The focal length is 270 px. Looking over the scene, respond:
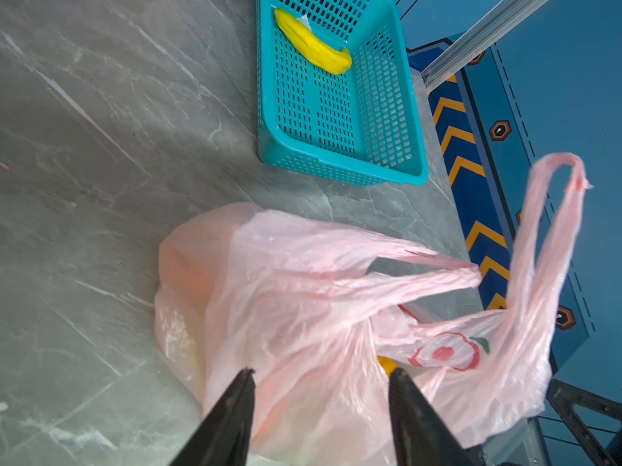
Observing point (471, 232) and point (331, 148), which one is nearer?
point (331, 148)

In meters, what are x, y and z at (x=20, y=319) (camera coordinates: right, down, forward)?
(-0.232, 0.065, 0.231)

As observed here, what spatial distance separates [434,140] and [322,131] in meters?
0.346

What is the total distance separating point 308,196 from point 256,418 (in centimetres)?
28.4

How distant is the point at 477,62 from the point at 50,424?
92.0 cm

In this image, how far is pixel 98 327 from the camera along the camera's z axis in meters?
0.254

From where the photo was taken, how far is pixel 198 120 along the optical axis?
34.9cm

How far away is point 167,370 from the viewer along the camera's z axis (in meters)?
0.272

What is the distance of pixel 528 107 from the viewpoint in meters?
0.568

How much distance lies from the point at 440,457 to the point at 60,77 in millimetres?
407

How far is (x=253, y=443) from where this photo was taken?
0.188 meters

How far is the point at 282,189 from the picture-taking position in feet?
1.277

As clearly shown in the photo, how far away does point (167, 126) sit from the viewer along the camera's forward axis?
0.327 metres

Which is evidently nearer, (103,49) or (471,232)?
(103,49)

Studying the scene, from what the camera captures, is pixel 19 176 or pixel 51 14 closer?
pixel 19 176

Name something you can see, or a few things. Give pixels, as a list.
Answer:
- pink bag (300, 318)

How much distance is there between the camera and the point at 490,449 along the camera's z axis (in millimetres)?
489

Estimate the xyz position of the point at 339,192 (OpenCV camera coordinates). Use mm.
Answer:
(46, -62, 444)
